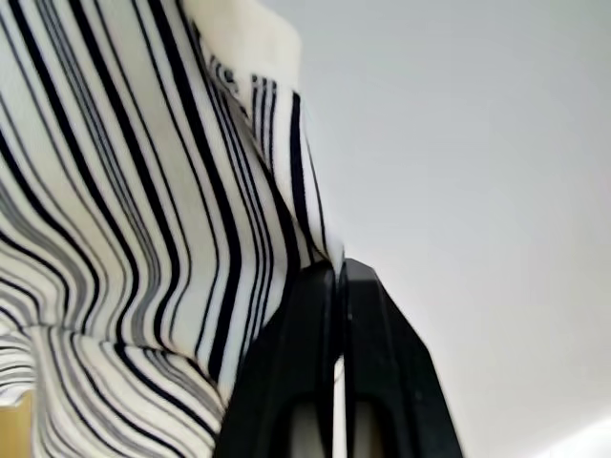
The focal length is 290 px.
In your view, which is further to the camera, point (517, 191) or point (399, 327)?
point (517, 191)

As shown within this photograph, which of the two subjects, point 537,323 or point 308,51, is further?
point 537,323

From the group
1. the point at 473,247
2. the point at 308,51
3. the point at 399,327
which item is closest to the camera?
the point at 399,327

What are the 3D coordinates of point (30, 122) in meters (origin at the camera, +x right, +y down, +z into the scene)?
(-0.107, -0.046, 0.107)

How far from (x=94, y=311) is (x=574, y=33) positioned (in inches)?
9.25

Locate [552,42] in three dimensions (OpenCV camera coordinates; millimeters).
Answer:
(91, -78, 108)

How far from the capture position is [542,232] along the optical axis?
137mm

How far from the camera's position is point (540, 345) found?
16.4cm

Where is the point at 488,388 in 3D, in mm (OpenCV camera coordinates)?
(101, 83, 169)

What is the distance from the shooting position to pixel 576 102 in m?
0.115

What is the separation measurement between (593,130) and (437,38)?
7.8 centimetres

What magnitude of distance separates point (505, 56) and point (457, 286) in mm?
101

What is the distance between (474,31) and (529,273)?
0.113 meters

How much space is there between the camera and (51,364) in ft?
0.433

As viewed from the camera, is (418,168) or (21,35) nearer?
(21,35)

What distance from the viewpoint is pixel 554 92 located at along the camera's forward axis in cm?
11.5

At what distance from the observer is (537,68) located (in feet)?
0.368

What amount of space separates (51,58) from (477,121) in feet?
0.530

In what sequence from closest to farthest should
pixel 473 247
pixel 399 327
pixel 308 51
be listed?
pixel 399 327 < pixel 308 51 < pixel 473 247

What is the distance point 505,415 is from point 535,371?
32 mm

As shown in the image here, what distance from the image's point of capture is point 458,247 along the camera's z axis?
140 mm

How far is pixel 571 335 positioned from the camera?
0.159 meters

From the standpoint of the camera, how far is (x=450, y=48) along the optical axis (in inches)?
4.30
